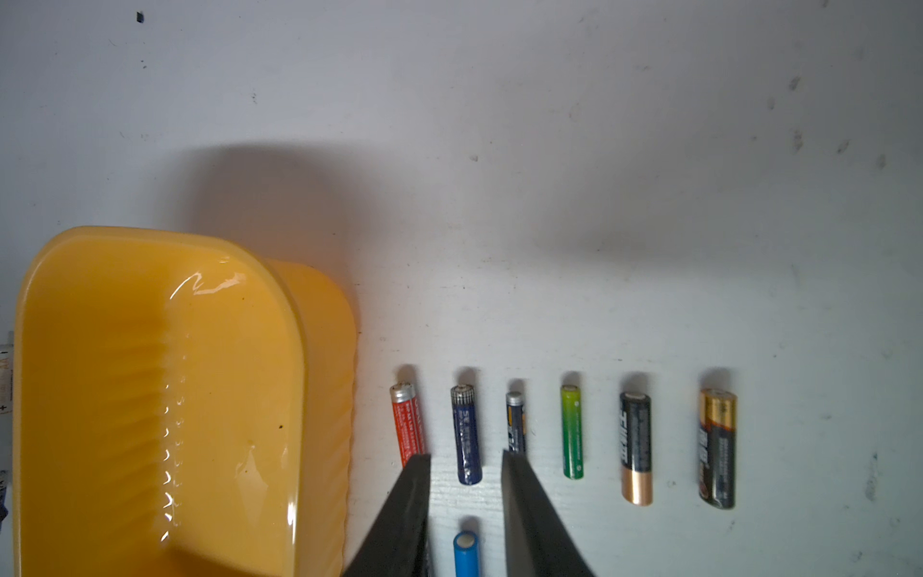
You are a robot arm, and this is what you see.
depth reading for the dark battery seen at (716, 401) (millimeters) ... 148
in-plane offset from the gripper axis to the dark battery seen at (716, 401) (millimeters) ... 117 to the right, 23 down
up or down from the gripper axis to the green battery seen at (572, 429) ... down
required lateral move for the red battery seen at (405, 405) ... left
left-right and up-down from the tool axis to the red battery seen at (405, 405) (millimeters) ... 31 to the left, 46 down
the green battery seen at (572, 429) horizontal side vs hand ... right
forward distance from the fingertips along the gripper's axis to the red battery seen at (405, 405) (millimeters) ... 69
